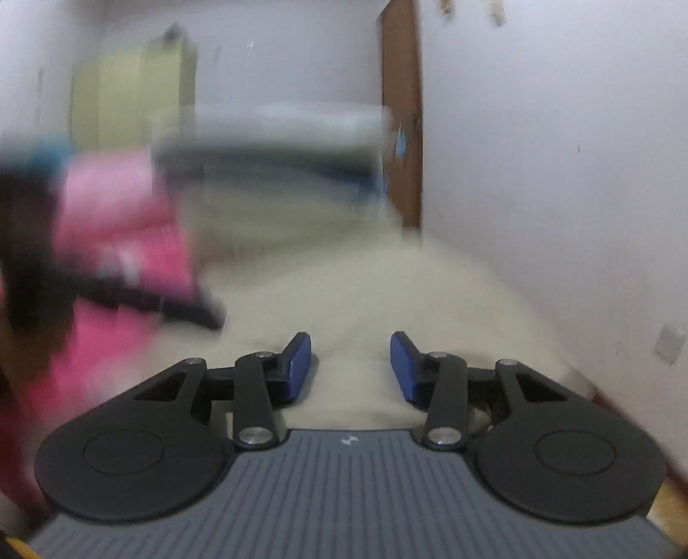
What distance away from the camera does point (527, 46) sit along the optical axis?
0.877 metres

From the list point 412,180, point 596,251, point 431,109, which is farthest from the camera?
point 412,180

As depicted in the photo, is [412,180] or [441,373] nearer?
[441,373]

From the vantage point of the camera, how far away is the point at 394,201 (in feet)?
7.860

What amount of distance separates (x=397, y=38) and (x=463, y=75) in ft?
3.393

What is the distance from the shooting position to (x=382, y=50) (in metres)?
2.441

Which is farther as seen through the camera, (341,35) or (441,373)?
(341,35)

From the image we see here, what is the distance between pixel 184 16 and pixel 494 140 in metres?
2.909

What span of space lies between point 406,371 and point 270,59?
9.874 feet

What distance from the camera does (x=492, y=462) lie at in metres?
0.045

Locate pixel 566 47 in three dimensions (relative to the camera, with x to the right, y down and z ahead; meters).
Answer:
(0.720, -0.724, 0.705)

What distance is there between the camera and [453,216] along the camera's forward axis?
164.4cm

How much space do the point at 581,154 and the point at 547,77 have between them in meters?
0.319

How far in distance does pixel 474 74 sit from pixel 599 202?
895 mm

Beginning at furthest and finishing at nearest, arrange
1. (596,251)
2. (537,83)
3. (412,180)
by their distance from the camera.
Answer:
(412,180)
(537,83)
(596,251)

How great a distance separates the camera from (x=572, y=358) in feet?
2.838

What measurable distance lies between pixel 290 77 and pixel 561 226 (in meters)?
2.476

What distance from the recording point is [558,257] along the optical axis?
0.942m

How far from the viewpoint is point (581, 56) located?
65.9 cm

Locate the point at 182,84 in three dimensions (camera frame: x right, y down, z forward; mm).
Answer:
(-1321, -1428, 2005)

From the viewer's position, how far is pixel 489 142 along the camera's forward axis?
4.161 ft

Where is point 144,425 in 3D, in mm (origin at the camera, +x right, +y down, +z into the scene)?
(-42, 33, 51)
